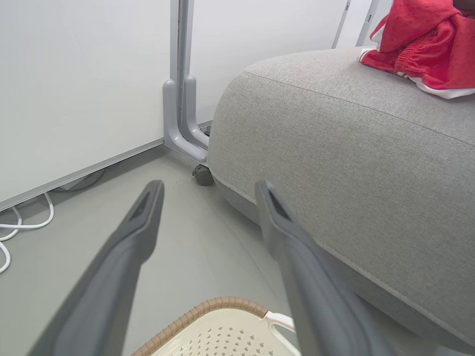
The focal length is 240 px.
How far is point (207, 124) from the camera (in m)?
0.852
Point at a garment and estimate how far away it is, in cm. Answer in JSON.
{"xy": [442, 48], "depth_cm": 28.6}
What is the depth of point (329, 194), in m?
0.345
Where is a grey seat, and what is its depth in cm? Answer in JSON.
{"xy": [396, 164], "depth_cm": 28.1}
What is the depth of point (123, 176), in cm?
67.0
